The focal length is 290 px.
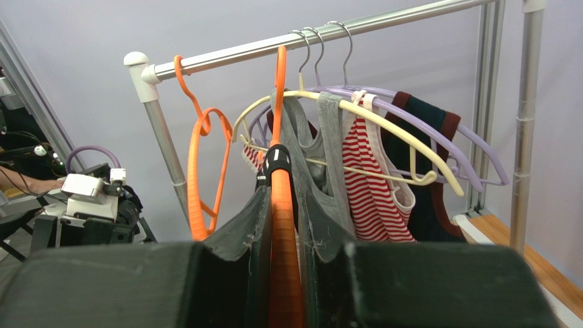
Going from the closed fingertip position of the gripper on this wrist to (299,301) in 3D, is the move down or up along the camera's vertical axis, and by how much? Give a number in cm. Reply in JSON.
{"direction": "down", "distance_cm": 2.9}

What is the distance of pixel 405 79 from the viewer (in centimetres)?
69.5

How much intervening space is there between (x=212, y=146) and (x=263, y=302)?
0.694 meters

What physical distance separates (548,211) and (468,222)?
6.83 inches

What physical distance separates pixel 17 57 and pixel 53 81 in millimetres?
70

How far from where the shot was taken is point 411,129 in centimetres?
36.6

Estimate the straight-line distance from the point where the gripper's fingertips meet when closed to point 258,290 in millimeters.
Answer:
77

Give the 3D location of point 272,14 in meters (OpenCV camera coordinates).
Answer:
(-0.034, -0.319, 0.629)

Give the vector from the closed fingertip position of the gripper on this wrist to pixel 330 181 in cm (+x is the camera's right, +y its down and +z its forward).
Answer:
(6.5, 1.1, 29.3)

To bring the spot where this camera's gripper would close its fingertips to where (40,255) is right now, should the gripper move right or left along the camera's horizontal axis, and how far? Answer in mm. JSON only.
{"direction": "left", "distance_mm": 29}

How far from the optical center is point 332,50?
2.140 feet

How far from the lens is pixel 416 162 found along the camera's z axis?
1.209ft

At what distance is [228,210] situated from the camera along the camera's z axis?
0.842 meters

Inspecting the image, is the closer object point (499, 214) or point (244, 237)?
point (244, 237)

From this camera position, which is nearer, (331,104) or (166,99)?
(331,104)

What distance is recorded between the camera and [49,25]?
60.7 centimetres

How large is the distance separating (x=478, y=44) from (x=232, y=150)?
0.634m

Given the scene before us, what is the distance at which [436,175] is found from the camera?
1.147 feet

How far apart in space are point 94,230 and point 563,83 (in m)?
0.794

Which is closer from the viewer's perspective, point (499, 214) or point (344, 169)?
point (344, 169)

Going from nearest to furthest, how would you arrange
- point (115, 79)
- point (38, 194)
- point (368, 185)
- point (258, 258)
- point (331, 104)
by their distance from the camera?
1. point (258, 258)
2. point (331, 104)
3. point (368, 185)
4. point (115, 79)
5. point (38, 194)

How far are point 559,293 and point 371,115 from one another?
566 mm

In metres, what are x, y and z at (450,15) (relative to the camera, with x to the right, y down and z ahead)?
(0.359, -0.325, 0.641)

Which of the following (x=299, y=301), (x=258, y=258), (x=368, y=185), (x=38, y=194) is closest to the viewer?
(x=258, y=258)

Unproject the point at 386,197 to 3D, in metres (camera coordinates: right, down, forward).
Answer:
(0.138, 0.049, 0.410)

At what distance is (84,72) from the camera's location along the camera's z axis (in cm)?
65.1

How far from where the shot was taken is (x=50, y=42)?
620mm
